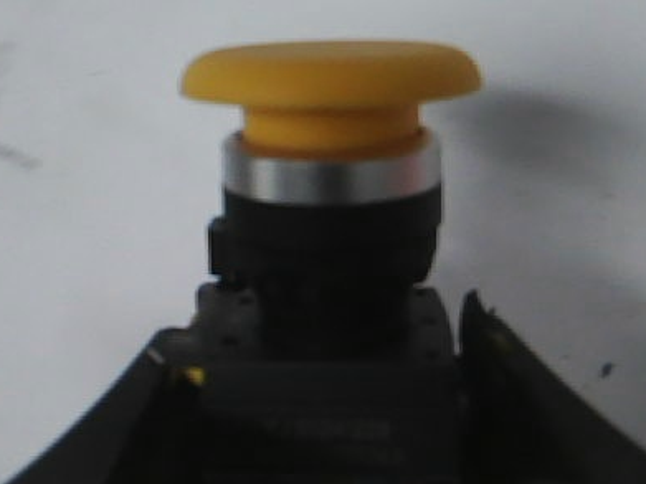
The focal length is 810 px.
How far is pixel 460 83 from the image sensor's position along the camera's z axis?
0.100 metres

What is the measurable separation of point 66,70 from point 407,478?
0.499ft

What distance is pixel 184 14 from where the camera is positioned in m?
0.195

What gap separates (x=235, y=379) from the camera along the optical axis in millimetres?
97

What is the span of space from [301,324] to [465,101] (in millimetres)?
98

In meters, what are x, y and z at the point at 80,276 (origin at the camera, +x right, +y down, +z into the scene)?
(-0.062, 0.009, 0.209)

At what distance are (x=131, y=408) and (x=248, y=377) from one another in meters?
0.015

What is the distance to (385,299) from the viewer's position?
0.099 meters

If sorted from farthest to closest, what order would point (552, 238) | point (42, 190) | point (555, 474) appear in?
point (42, 190), point (552, 238), point (555, 474)

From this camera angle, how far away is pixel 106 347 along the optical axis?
0.209 meters

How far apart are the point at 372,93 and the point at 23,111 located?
0.480 feet

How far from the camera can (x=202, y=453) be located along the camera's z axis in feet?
0.273

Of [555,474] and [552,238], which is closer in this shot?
[555,474]

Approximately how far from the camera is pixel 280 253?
0.096 m

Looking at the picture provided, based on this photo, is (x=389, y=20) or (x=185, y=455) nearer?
(x=185, y=455)

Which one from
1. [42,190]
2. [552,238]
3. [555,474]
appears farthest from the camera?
[42,190]

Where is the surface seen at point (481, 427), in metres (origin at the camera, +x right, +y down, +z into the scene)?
(0.016, 0.019, 0.087)

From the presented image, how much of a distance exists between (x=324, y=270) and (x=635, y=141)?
4.13 inches

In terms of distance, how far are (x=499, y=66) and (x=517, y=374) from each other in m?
0.101

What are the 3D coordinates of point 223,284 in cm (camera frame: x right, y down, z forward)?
(-1.3, 0.6, 10.8)

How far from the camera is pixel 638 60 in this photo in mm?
171

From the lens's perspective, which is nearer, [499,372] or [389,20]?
[499,372]

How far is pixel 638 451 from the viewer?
0.262 feet
